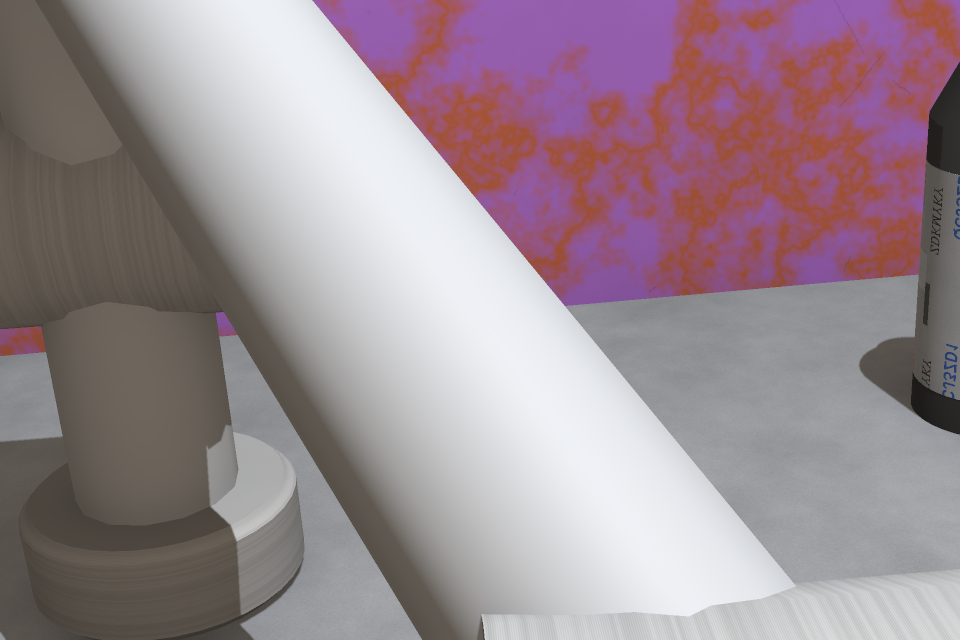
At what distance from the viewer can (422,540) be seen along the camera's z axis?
213 millimetres

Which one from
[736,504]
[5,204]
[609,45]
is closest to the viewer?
[5,204]

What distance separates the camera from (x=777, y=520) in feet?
1.58

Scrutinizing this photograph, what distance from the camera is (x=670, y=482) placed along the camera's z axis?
208 mm

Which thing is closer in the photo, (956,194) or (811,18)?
(956,194)

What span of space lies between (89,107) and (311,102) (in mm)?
148

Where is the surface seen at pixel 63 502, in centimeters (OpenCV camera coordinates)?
(-14.2, 6.2, 45.3)

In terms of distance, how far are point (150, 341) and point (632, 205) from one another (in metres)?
0.32

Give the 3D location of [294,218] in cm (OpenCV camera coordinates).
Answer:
(-3.4, -1.9, 24.6)

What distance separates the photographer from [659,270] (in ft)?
2.26

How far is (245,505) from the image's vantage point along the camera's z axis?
443 mm

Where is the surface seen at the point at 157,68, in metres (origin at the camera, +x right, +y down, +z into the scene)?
(-0.068, -0.053, 0.280)

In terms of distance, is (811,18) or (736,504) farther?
(811,18)

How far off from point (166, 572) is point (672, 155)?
354 mm

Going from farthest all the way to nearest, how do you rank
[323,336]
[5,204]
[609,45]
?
[609,45]
[5,204]
[323,336]

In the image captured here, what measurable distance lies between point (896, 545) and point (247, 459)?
9.01 inches

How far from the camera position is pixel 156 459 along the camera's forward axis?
42.8cm

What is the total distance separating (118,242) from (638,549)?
0.789ft

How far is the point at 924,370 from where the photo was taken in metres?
0.54

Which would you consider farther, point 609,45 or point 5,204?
point 609,45

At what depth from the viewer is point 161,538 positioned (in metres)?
0.43

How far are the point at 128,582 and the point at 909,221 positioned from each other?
1.476 ft

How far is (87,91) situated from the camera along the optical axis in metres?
0.38
